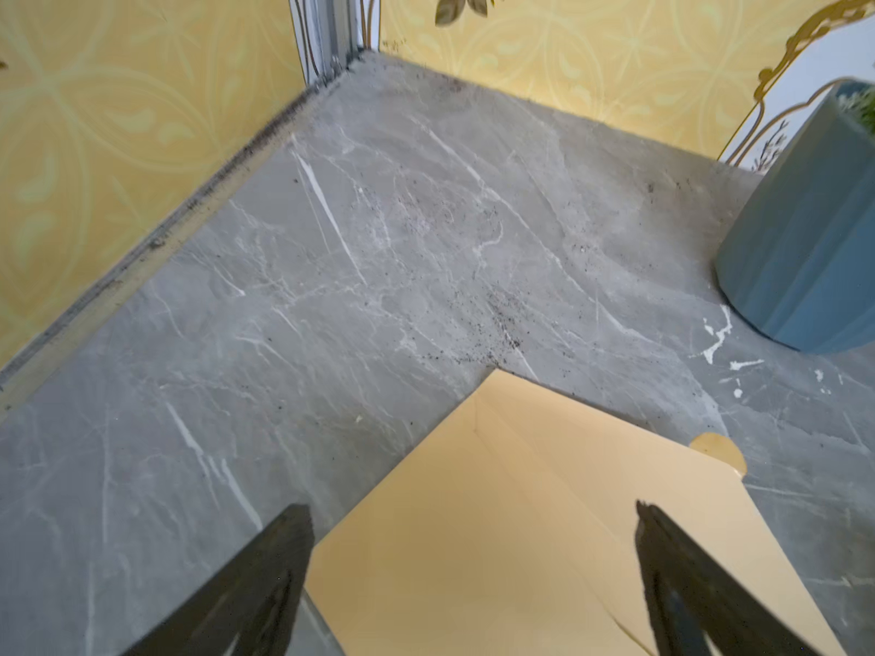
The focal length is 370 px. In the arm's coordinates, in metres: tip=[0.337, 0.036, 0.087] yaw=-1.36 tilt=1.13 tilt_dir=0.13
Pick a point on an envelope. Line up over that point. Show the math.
Envelope: pixel (483, 556)
Going straight down, the gripper lands at: (435, 560)
Error right in the image ~ 0.021 m
Error up in the image ~ 0.002 m
Image right, in the arm's axes = (cos(yaw), sin(yaw)) = (cos(-1.36), sin(-1.36)) = (0.209, -0.978)
Image up, in the arm's axes = (-sin(yaw), cos(yaw)) = (0.978, 0.209)
Move = error right * image right + error up * image up = 0.021 * (0.209, -0.978) + 0.002 * (0.978, 0.209) = (0.006, -0.020) m
Target = tip + move = (0.337, 0.036) + (0.006, -0.020) = (0.343, 0.016) m
Length of the move = sqrt(0.006**2 + (-0.020)**2) = 0.021 m
Lined up before moving (within 0.02 m)? 0.021 >= 0.02, so no
